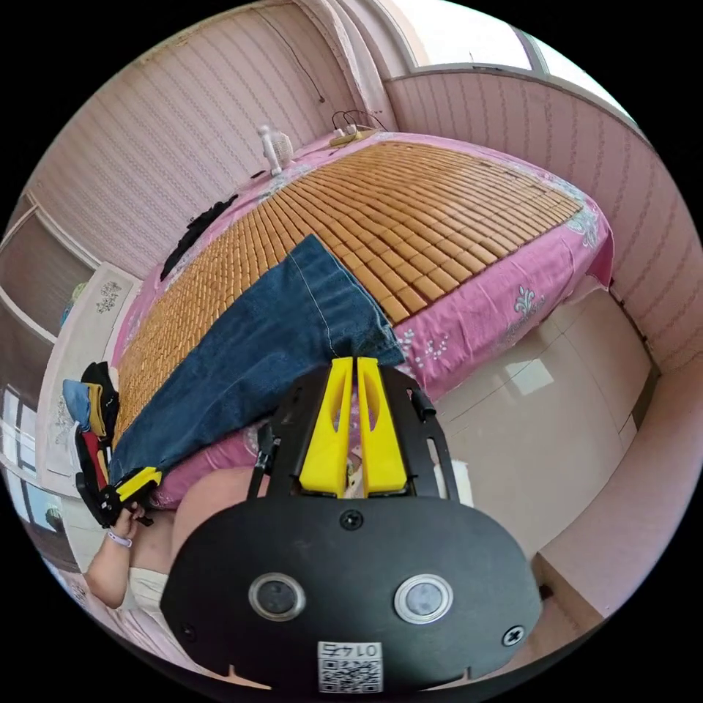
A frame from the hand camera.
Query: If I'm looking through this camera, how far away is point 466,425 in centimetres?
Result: 65.8 cm.
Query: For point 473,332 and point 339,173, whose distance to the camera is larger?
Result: Point 339,173.
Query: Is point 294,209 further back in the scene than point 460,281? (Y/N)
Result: Y.
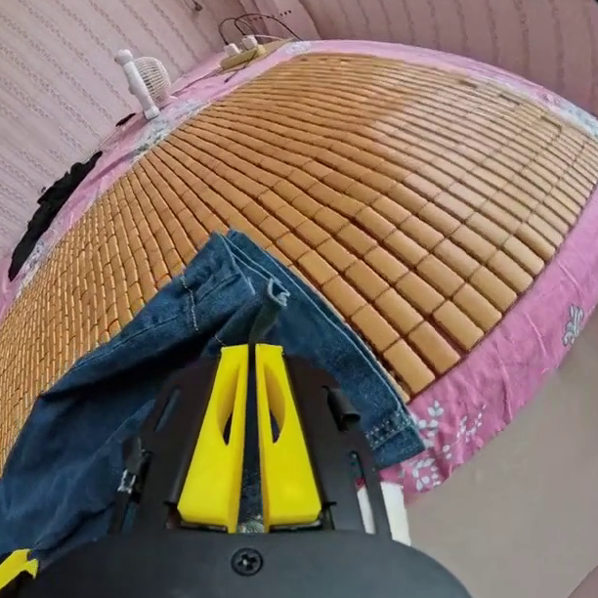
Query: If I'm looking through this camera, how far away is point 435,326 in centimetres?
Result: 22.6 cm.
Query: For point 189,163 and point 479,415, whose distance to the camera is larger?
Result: Point 189,163.
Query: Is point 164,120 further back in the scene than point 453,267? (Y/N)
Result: Y.
